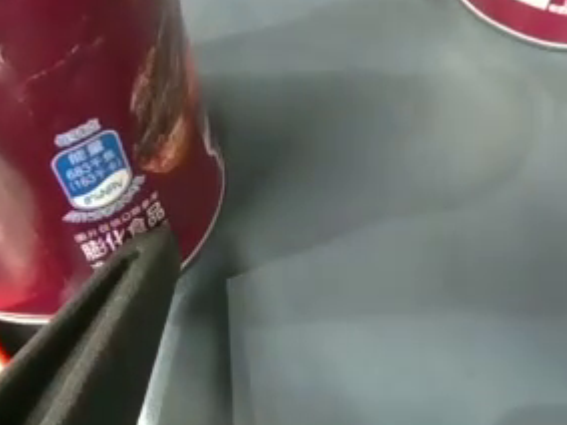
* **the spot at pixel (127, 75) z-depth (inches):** 4.1
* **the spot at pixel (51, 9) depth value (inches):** 3.5
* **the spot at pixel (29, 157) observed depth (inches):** 4.1
